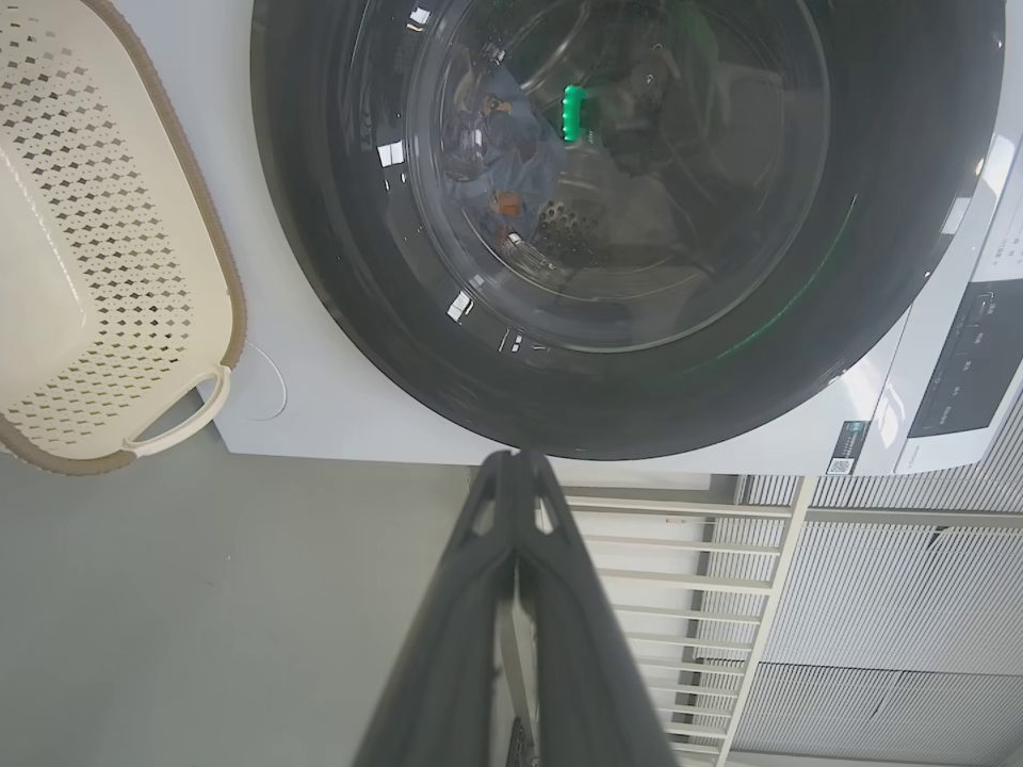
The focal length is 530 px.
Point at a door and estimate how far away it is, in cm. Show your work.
Position in the image: (359, 267)
Edges: (283, 230), (941, 230)
Span in the image = 941 − 283 = 658 px
Physical span ≈ 44.6 cm
Depth = focal length × physical span ÷ span in the image = 530 × 44.6 ÷ 658 = 35.9 cm
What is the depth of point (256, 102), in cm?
34.8
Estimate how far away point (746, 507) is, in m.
1.503
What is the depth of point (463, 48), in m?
0.402
